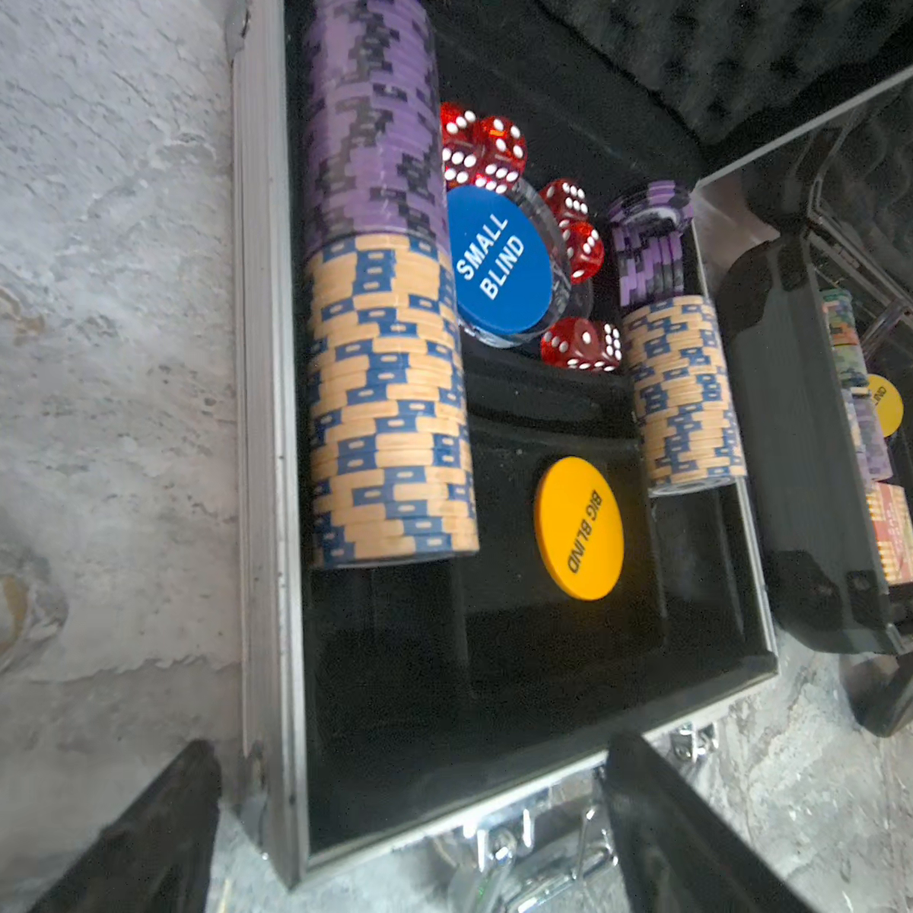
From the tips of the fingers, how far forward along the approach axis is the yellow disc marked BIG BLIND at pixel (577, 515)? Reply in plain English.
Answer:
The gripper's remaining advance to be level with the yellow disc marked BIG BLIND at pixel (577, 515) is 9.3 cm.
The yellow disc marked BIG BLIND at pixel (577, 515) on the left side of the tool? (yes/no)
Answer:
No.
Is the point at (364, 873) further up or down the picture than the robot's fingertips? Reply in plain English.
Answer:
In the picture, the point at (364, 873) appears further down.
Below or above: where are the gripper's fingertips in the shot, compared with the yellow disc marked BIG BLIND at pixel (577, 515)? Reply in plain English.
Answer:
In the shot, the gripper's fingertips are below the yellow disc marked BIG BLIND at pixel (577, 515).
